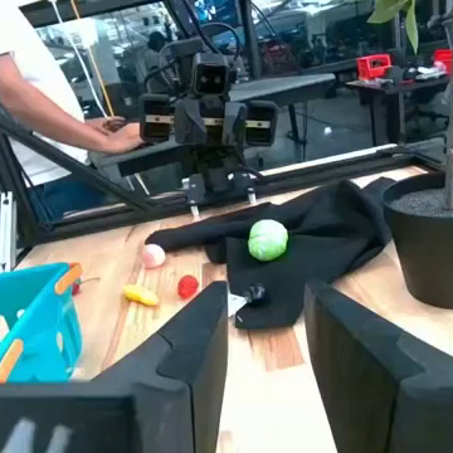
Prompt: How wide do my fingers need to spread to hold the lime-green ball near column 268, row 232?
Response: 4.7 cm.

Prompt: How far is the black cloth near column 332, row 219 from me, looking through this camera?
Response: 53.8 cm.

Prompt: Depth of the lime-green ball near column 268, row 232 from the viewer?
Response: 50.6 cm.

